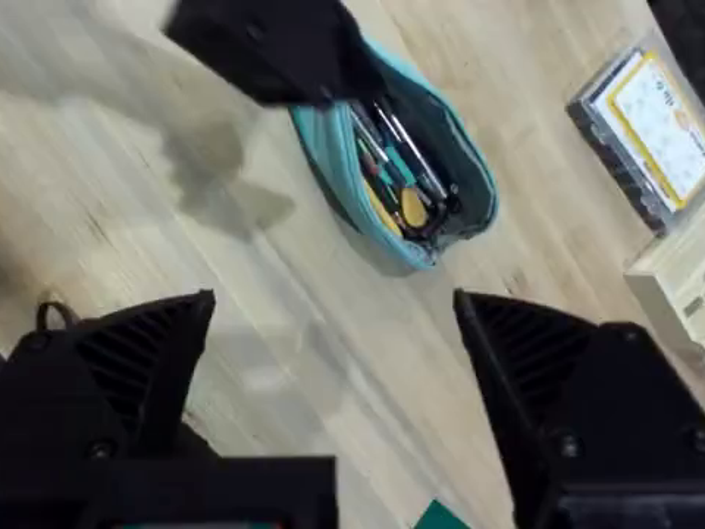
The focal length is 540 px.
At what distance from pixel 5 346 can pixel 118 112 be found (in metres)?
0.21

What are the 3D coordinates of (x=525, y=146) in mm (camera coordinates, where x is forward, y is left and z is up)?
(587, -186, 128)

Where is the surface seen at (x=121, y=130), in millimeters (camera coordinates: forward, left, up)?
(437, 192, 112)

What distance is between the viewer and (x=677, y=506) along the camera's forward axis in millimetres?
103

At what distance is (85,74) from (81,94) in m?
0.02

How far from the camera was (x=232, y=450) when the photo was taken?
47.5 cm

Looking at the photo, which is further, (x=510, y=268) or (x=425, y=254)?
(x=510, y=268)

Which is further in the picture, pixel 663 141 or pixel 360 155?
pixel 663 141

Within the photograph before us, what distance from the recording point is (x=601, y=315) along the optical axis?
629 mm

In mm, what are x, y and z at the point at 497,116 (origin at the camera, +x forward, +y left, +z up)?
(574, -152, 157)

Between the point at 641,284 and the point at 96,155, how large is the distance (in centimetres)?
58.5

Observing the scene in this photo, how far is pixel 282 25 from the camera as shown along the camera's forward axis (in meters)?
0.19

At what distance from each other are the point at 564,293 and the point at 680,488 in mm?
536

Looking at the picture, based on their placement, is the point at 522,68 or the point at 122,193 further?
the point at 522,68

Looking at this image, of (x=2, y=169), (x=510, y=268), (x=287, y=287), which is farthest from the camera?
(x=510, y=268)

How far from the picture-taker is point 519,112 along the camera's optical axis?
584 mm

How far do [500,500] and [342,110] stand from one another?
0.44 meters

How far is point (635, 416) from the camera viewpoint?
11.7 cm

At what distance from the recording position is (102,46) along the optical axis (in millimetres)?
431

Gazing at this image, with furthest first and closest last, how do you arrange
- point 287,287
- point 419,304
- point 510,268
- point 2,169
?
point 510,268, point 419,304, point 287,287, point 2,169

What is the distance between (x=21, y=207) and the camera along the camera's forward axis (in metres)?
0.41

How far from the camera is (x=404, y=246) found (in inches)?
18.85

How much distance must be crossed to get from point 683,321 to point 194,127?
0.56 m
